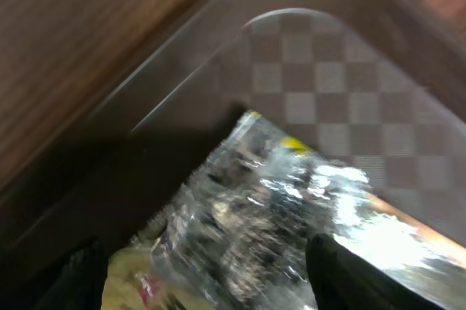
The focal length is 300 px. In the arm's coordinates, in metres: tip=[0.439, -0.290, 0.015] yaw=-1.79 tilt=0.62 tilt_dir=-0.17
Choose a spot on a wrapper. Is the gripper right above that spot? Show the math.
Wrapper: at (260, 208)
Going straight down, the gripper lands at: (205, 245)
Gap right in the picture ~ 0.020 m
Gap up in the picture ~ 0.014 m
Picture right, in the arm's axes = (cos(yaw), sin(yaw)) = (cos(-1.79), sin(-1.79)) = (-0.217, -0.976)
Picture up, in the arm's axes = (-sin(yaw), cos(yaw)) = (0.976, -0.217)
Move = gap right * picture right + gap up * picture up = 0.020 * (-0.217, -0.976) + 0.014 * (0.976, -0.217) = (0.009, -0.023) m
Goal = tip + move = (0.439, -0.290) + (0.009, -0.023) = (0.448, -0.313) m
Distance to move = sqrt(0.009**2 + (-0.023)**2) = 0.025 m
Lined up (within 0.02 m)? 0.025 >= 0.02, so no
